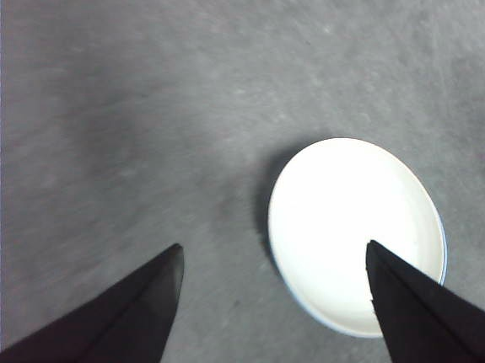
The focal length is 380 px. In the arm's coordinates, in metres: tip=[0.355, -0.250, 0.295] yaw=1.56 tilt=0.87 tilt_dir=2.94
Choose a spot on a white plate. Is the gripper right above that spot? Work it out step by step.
White plate: pixel (343, 194)
Spot straight below the gripper: (213, 328)
Gap right in the image ≈ 0.134 m
Gap up in the image ≈ 0.142 m
Image right, in the arm's axes = (cos(yaw), sin(yaw)) = (cos(1.56), sin(1.56)) = (0.011, 1.000)
Image up, in the arm's axes = (-sin(yaw), cos(yaw)) = (-1.000, 0.011)
Move = gap right * image right + gap up * image up = 0.134 * (0.011, 1.000) + 0.142 * (-1.000, 0.011) = (-0.141, 0.136) m
Target = tip + move = (0.355, -0.250) + (-0.141, 0.136) = (0.214, -0.114) m
Distance to move = sqrt((-0.141)^2 + 0.136^2) = 0.196 m
Lined up (within 0.02 m)? 0.196 >= 0.02, so no
